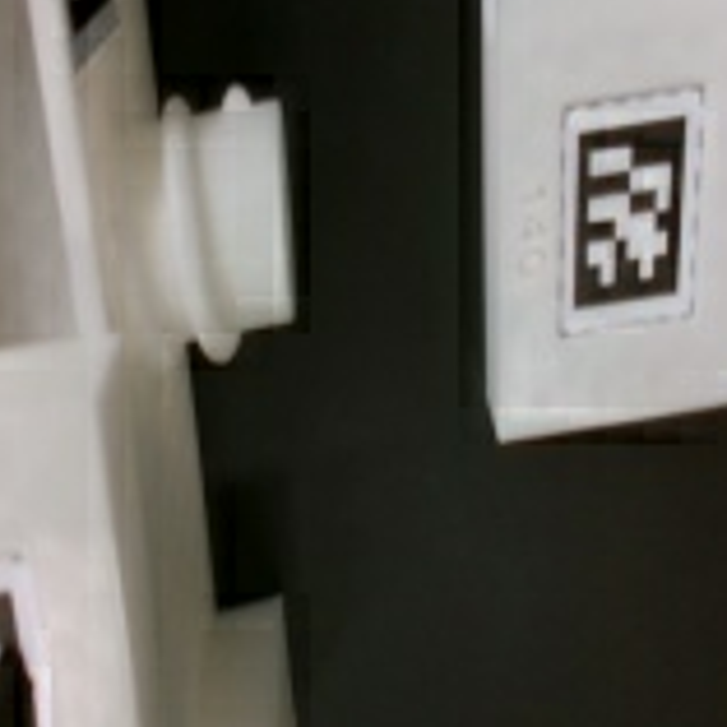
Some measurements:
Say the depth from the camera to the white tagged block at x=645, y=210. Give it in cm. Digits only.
13.9
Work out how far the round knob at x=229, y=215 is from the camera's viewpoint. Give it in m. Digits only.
0.108
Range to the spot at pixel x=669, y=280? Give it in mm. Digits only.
142
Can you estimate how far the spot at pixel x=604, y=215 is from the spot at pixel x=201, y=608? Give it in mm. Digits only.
92
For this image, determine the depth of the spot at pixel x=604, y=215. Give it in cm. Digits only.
13.9
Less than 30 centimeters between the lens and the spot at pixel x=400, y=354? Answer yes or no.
Yes.
